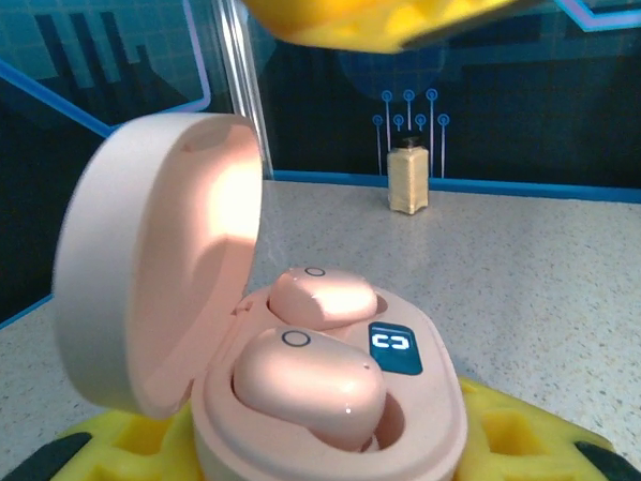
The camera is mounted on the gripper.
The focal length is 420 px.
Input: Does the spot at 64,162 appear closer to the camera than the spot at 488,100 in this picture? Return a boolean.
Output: True
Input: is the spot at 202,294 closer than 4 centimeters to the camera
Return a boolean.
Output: False
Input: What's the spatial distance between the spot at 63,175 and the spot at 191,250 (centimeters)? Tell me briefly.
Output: Estimated: 55.0 centimeters.
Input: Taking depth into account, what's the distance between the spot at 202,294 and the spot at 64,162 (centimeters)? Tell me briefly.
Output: Best guess: 55.1 centimeters.
